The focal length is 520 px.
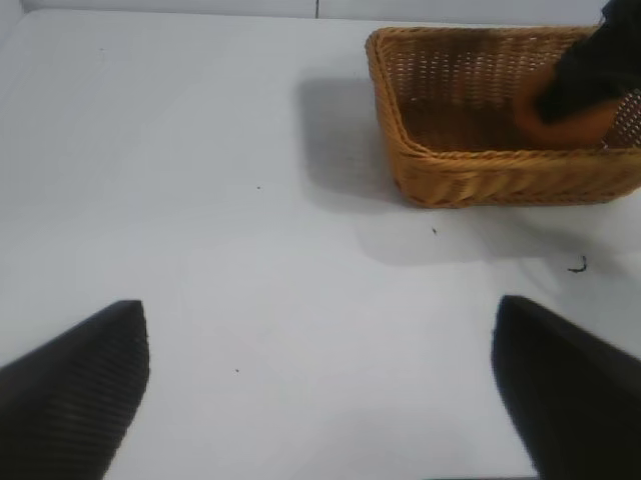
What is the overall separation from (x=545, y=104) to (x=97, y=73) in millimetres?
470

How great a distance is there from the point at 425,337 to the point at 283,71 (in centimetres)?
36.1

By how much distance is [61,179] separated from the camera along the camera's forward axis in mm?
475

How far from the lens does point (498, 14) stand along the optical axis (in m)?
0.708

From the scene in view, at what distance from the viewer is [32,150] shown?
1.628ft

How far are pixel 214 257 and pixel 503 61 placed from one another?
0.363 m

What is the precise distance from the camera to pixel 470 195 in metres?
0.457

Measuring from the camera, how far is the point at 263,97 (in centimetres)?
57.3

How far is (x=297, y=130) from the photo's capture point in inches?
21.41

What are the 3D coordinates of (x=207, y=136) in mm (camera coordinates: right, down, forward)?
(-121, -92, 526)

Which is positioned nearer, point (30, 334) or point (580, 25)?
point (30, 334)

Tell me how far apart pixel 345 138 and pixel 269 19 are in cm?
24.3

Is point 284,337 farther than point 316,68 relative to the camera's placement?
No

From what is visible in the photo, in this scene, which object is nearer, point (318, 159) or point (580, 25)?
point (318, 159)

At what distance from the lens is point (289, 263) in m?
0.434

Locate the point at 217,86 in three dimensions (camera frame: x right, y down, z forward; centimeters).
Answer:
(-12.2, -15.7, 57.9)

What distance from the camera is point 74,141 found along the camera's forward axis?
1.667ft

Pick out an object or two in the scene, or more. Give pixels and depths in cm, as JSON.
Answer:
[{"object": "orange", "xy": [572, 121], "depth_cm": 46.4}, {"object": "basket", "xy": [480, 180], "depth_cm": 43.0}]
